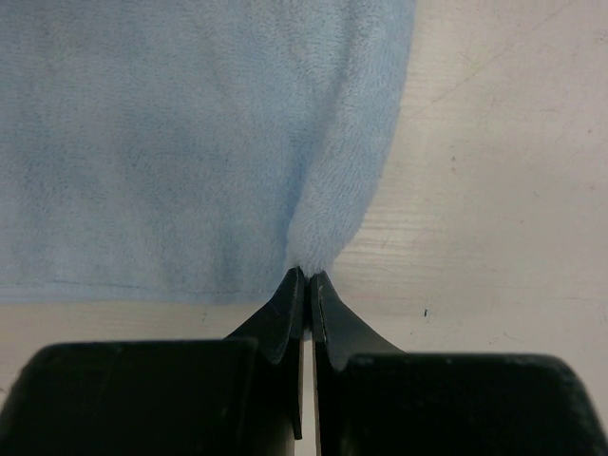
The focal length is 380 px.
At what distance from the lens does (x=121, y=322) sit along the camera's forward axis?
176 mm

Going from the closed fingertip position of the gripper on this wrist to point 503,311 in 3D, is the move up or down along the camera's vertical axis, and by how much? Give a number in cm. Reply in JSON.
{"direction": "down", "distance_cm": 2.3}

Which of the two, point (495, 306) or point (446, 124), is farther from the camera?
point (495, 306)

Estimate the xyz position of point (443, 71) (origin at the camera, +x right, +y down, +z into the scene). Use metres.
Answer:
(0.057, -0.070, 0.160)

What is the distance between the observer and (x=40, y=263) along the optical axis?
0.158m

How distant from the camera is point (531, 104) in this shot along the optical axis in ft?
0.551

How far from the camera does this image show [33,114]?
0.471ft

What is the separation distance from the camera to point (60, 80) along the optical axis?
0.466 feet

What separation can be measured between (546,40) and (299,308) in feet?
0.523

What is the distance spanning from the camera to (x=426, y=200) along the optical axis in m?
0.175

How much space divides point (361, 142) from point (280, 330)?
8.7 cm

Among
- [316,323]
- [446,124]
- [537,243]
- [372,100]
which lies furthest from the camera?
[537,243]

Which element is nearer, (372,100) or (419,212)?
(372,100)

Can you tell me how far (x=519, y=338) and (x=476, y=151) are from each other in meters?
0.106

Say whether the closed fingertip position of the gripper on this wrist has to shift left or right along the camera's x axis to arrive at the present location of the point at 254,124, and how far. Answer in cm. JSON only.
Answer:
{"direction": "left", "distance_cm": 2.2}

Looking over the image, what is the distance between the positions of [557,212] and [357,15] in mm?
134

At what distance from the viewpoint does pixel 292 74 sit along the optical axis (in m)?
0.148

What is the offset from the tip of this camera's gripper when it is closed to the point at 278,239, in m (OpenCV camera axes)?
(-0.013, -0.015, 0.017)

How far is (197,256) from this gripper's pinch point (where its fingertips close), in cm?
5.4

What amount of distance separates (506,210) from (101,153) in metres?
0.184

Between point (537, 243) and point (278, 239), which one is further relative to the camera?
point (537, 243)

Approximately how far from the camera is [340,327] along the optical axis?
0.287ft

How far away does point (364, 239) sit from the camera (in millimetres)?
177

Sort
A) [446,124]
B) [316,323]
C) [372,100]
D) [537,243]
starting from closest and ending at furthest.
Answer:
[316,323] → [372,100] → [446,124] → [537,243]

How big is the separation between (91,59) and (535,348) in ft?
0.830

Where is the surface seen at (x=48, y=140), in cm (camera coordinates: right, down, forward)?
(-10.4, -3.7, 14.6)

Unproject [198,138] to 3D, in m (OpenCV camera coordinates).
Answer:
(-0.046, -0.039, 0.152)
